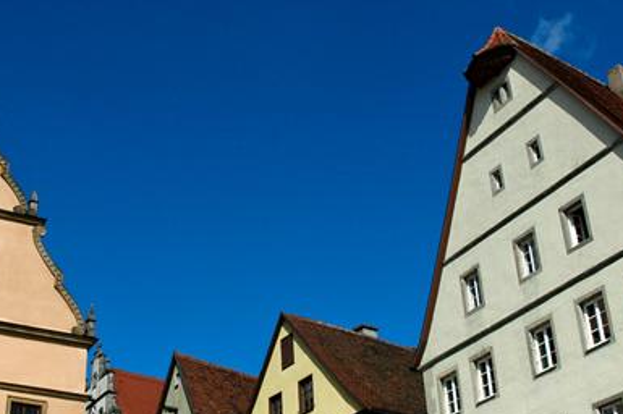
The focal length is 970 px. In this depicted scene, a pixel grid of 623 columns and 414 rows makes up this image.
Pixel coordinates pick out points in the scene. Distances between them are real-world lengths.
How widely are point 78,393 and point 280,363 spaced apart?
10307 mm

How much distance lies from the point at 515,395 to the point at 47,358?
11.3 m

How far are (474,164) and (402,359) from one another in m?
9.41

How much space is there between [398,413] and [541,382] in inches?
255

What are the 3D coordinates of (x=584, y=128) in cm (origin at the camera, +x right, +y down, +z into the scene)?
(648, -185, 2321)

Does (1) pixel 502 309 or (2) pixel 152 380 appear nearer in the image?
(1) pixel 502 309

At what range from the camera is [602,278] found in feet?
70.2

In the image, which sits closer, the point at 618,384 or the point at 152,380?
the point at 618,384

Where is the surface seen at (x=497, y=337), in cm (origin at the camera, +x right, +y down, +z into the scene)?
(464, 325, 2404)

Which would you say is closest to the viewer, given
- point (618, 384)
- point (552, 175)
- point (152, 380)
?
point (618, 384)

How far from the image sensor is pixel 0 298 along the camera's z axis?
23116mm

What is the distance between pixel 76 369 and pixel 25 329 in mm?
1589

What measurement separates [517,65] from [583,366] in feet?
28.7

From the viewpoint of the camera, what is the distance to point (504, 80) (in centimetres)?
2639

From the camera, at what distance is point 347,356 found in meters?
31.2

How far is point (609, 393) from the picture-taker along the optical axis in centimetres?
2027

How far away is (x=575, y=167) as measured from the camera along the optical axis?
75.9 ft

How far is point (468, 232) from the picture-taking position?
26.1 metres

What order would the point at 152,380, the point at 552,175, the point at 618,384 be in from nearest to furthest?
1. the point at 618,384
2. the point at 552,175
3. the point at 152,380

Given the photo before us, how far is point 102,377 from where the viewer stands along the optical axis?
43.1m

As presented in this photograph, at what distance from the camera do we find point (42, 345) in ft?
76.2

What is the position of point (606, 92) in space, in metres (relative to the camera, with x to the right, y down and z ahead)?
(8.05, -3.10, 26.85)

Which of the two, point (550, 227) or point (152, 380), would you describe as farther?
point (152, 380)
